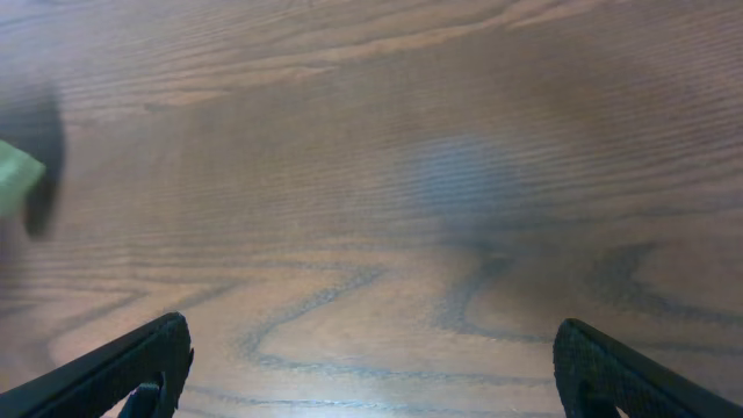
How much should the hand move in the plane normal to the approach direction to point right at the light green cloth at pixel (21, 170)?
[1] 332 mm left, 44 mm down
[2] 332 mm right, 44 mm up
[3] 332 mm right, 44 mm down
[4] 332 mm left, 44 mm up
1
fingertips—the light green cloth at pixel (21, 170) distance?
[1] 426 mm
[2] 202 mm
1
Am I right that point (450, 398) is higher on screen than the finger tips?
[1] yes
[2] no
2
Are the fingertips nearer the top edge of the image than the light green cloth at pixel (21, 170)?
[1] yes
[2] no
2
